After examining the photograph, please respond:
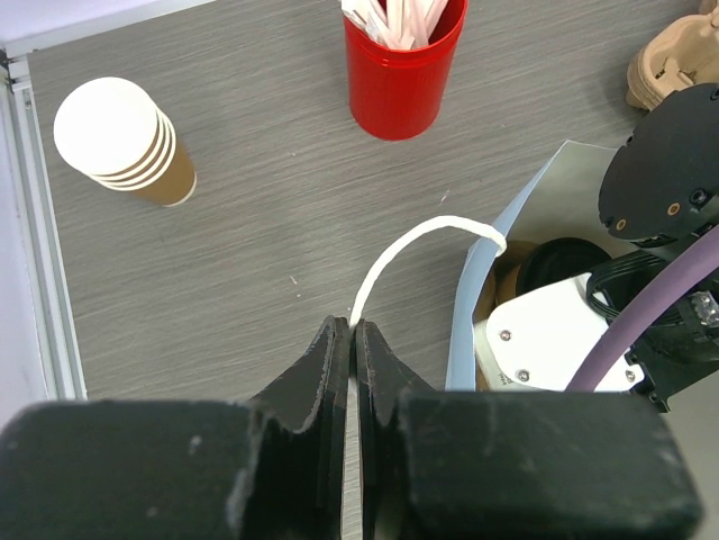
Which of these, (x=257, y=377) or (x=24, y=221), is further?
(x=24, y=221)

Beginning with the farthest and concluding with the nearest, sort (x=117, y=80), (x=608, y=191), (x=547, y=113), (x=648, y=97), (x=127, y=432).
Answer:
(x=547, y=113) → (x=648, y=97) → (x=117, y=80) → (x=608, y=191) → (x=127, y=432)

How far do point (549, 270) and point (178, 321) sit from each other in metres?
0.37

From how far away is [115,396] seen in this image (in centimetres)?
46.0

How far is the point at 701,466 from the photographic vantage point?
1.423 feet

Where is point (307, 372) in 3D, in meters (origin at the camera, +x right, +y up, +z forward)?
(-0.011, -0.021, 0.094)

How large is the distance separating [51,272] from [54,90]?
222 millimetres

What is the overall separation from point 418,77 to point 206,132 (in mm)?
262

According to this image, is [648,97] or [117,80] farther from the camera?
[648,97]

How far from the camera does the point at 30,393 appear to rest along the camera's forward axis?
485 mm

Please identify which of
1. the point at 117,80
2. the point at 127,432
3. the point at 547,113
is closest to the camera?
the point at 127,432

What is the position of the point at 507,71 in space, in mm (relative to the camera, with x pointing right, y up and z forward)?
(173, 236, 515)

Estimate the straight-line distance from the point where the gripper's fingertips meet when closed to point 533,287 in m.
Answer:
0.24

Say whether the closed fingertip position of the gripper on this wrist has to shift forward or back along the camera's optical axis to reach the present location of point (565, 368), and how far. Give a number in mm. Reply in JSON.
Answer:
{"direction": "forward", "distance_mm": 58}

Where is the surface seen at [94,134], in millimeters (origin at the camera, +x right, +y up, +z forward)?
(-226, 117, 371)

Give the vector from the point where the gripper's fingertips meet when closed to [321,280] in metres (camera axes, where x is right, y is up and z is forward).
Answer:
(-0.038, 0.009, 0.327)

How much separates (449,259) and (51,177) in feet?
1.53

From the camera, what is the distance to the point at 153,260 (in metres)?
0.48

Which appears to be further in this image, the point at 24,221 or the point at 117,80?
the point at 24,221

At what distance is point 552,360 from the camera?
20.9cm

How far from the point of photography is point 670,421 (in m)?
0.44

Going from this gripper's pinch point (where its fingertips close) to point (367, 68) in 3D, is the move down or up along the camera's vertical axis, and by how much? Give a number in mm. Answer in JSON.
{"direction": "up", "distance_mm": 200}

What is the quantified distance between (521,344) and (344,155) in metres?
0.35

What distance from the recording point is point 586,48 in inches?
20.40

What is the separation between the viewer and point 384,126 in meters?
0.48

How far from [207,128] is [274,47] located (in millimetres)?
129

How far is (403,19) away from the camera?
402mm
